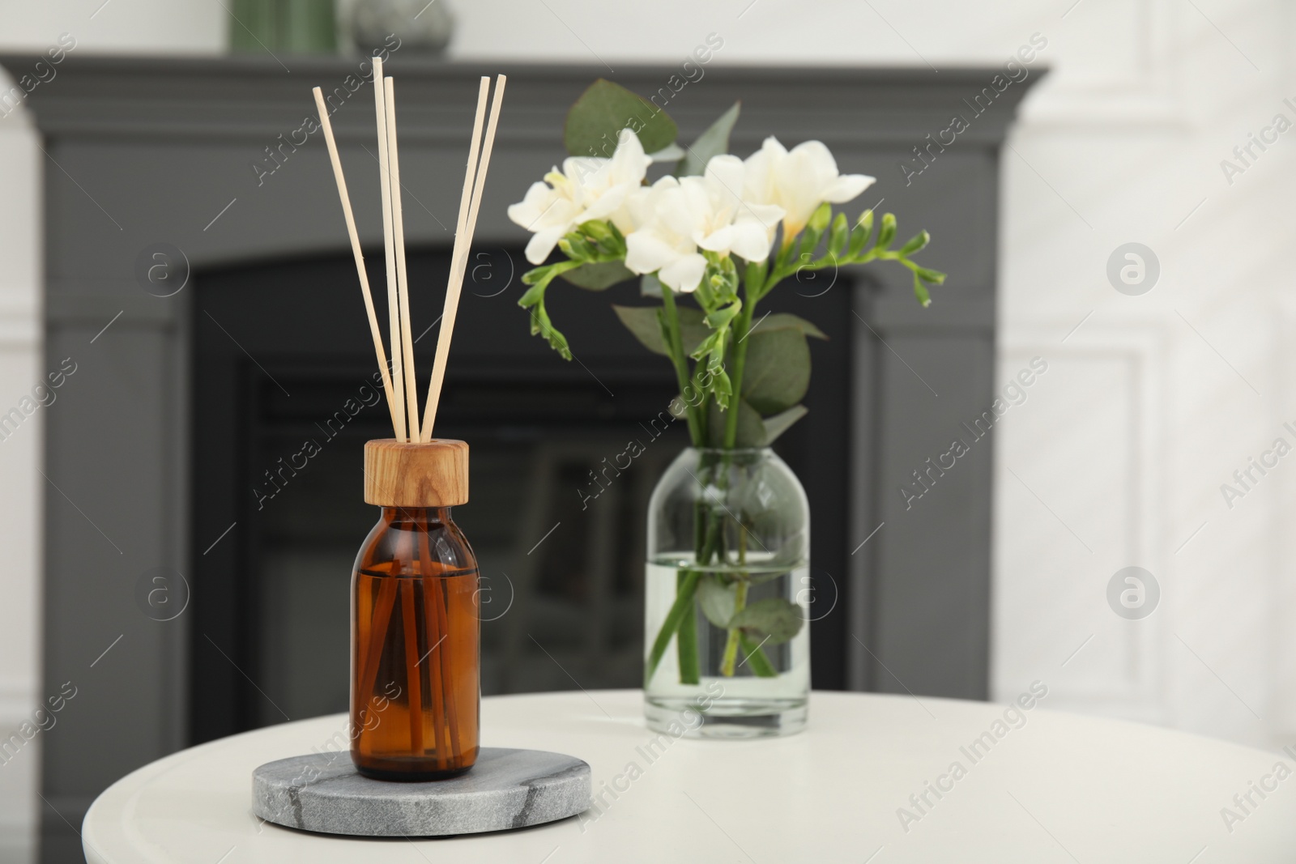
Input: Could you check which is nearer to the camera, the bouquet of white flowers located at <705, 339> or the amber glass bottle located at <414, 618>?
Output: the amber glass bottle
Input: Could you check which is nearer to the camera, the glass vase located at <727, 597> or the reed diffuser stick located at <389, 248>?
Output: the reed diffuser stick
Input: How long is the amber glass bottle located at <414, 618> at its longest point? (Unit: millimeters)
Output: 125 mm
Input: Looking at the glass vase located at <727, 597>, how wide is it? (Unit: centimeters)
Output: 7.2 cm
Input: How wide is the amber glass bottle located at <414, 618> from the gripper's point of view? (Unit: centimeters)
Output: 4.7 cm
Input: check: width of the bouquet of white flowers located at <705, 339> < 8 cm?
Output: no
